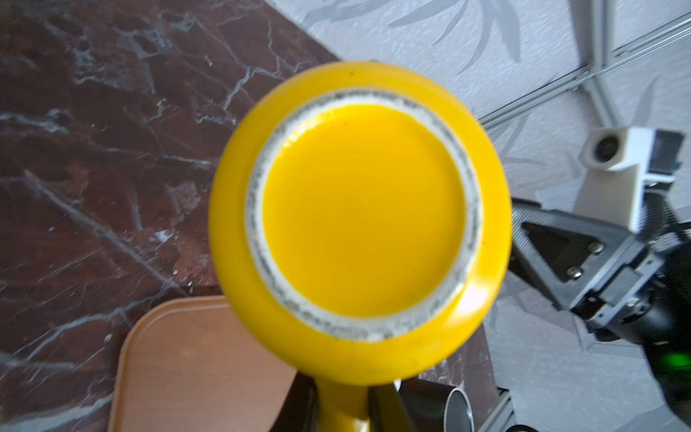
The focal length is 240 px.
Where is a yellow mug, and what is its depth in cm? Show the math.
Pixel: (349, 162)
Endpoints: (269, 93), (452, 352)
Apparent size = √((452 - 269)² + (352 - 93)²) = 317 px
Real size ≈ 7.3 cm
Distance from the camera = focal length · real size / apparent size = 240 · 7.3 / 317 = 5.5 cm
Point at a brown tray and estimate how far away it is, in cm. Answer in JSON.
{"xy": [200, 378], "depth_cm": 21.1}
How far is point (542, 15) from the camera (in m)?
0.493
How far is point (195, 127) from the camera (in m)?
0.262
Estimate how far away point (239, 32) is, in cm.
33.3
